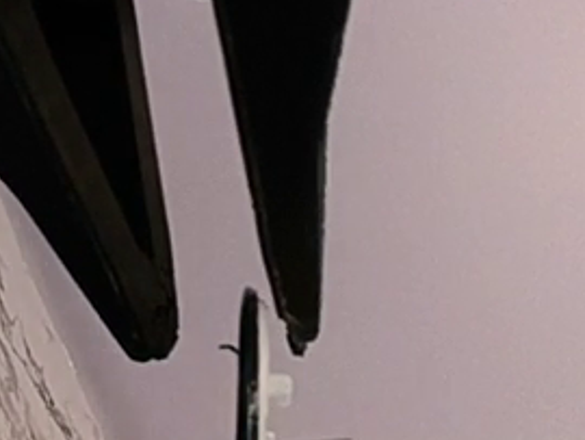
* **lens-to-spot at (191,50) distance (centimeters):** 62.6
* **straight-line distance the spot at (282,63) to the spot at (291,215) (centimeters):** 2.1
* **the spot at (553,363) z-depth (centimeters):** 62.3
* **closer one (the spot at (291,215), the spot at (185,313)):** spot at (291,215)
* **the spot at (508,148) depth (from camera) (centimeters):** 62.1
